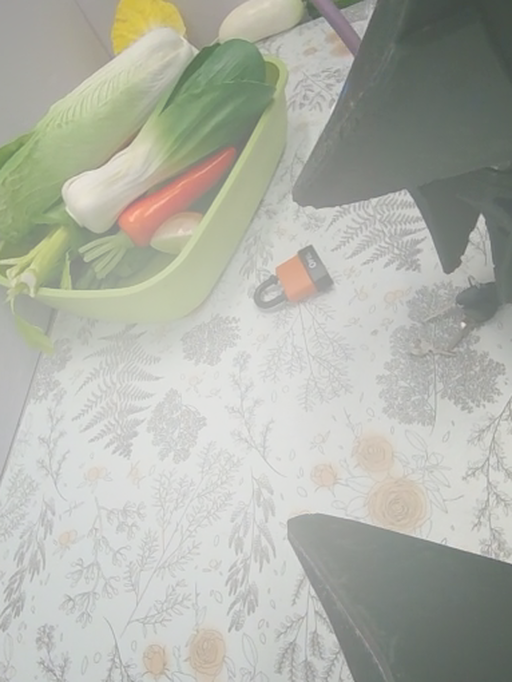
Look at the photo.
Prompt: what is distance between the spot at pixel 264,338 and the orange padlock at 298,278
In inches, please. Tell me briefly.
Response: I'd say 2.4 inches.

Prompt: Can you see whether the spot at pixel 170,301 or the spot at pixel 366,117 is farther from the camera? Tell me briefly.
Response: The spot at pixel 170,301 sits farther back.

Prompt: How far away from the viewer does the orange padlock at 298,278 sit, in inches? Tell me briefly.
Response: Maybe 18.6 inches.

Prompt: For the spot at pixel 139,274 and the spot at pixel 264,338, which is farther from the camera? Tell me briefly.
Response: The spot at pixel 139,274 is farther.

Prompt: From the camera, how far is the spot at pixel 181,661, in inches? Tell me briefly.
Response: Looks like 13.5 inches.

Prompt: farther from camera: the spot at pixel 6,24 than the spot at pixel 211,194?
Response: yes

